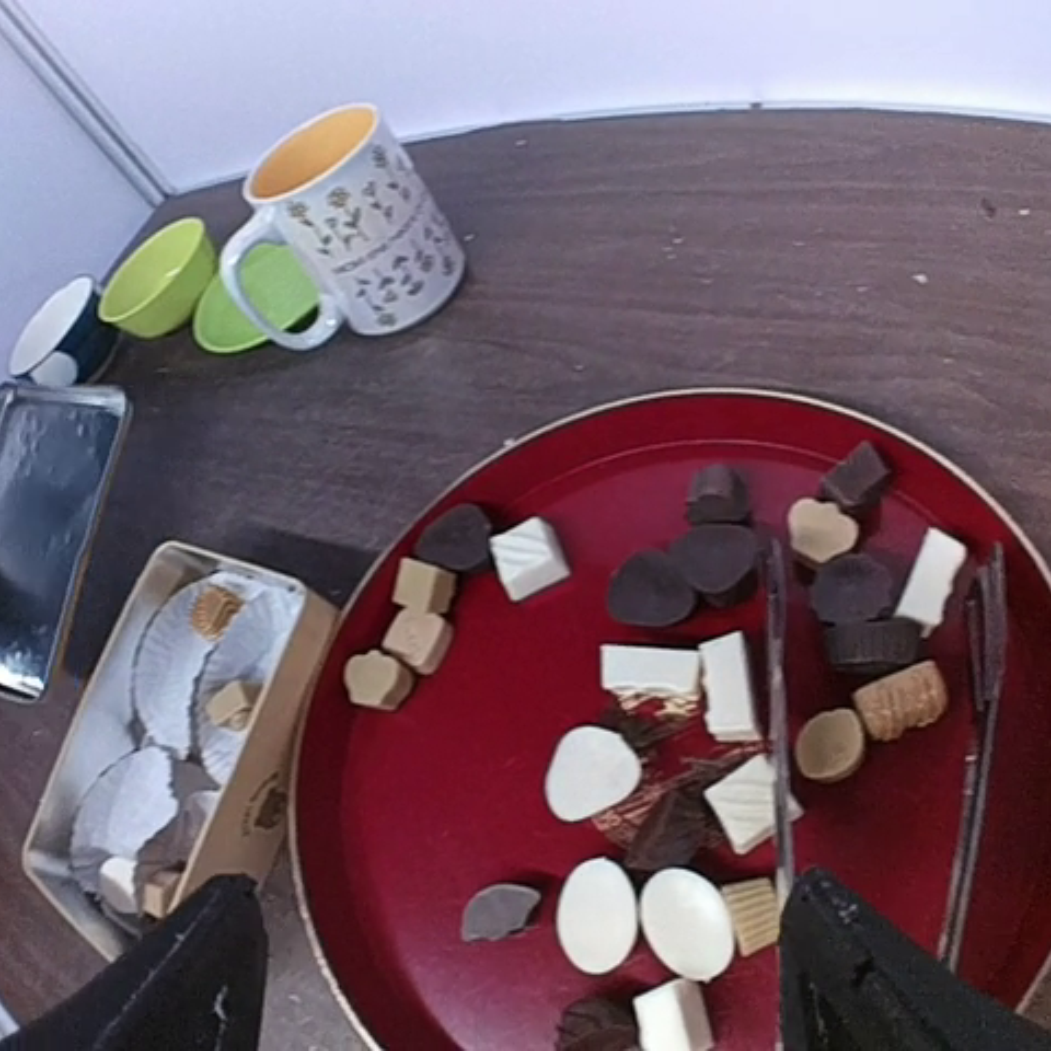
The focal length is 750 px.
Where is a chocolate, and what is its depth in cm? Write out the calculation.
Pixel: (649, 592)
Edge pixels: (615, 618), (679, 572)
Size in the image = sqrt((679 - 615)^2 + (618 - 572)^2) = 79 px
Physical size ≈ 3.0 cm
Distance from the camera = focal length * physical size / size in the image = 750 * 3.0 / 79 = 28.5 cm
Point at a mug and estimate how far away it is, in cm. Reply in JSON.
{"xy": [336, 195], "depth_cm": 34.8}
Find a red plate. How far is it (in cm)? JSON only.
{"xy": [419, 811], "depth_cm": 28.4}
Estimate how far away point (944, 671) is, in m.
0.230
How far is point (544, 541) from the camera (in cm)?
30.6
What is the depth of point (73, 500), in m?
0.362
